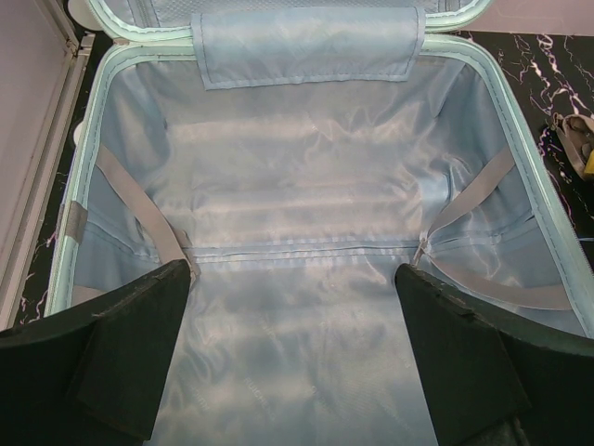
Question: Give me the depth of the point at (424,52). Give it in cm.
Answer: 40 cm

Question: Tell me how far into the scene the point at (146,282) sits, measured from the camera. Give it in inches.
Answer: 5 in

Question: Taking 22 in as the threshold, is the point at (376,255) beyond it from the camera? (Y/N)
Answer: N

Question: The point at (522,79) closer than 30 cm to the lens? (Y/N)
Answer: N

